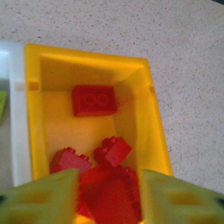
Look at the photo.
- Along the gripper's pointing direction, how far is the fingertip plane from the yellow container at (93, 58)?
1: 0.051 m
2: 0.027 m
3: 0.095 m
4: 0.014 m
- 3
- Is 0.1 m more than the distance from the fingertips to the blurred red lego at (114, 201)?
1: No
2: Yes
- 2
- Gripper needs to go left or right to reach the yellow container at (93, 58)?
1: right
2: left
- 2
- What vertical jog, in the end effector's frame, puts the fingertips in line with the yellow container at (93, 58)?
1: 0.042 m down
2: 0.042 m up
- 2
